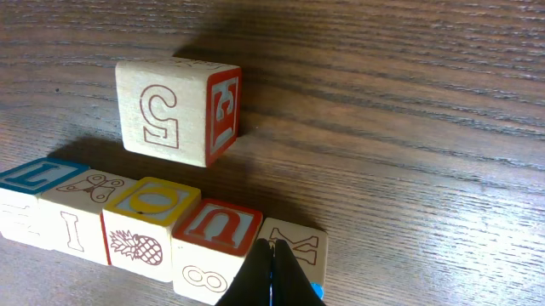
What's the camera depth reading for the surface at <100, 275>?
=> 176 millimetres.
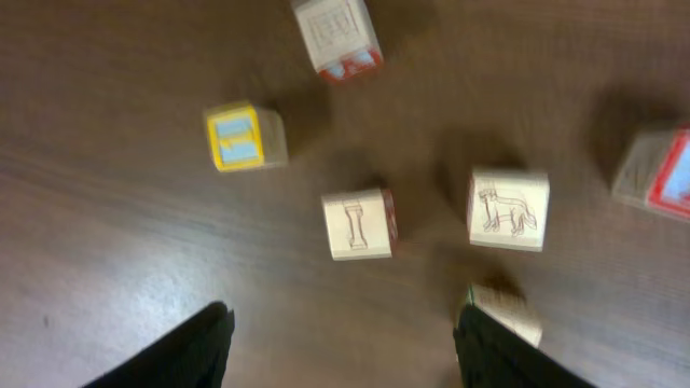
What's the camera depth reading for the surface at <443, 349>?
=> 197 millimetres.
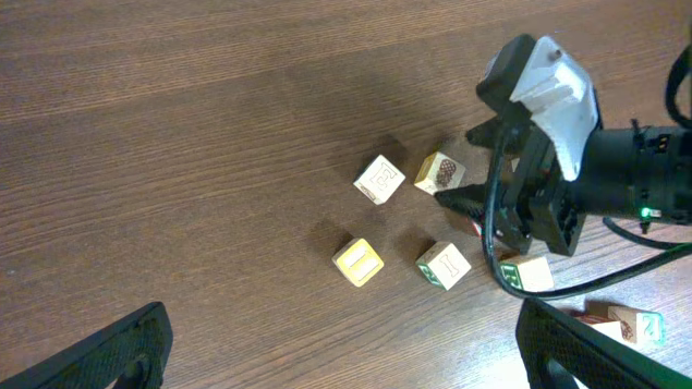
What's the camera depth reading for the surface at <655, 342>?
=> 331 millimetres.
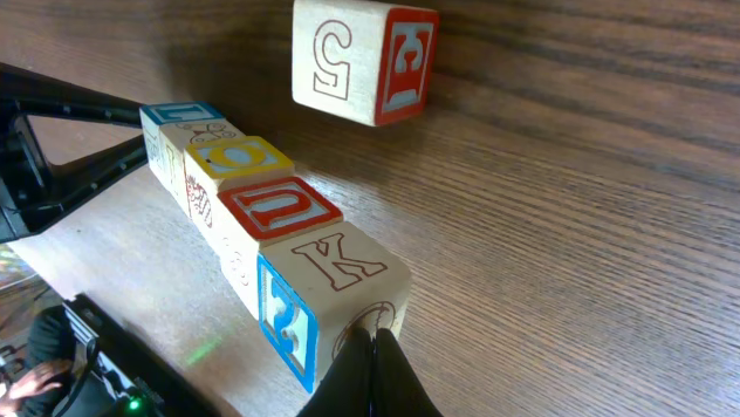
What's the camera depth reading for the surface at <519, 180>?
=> 116 millimetres.
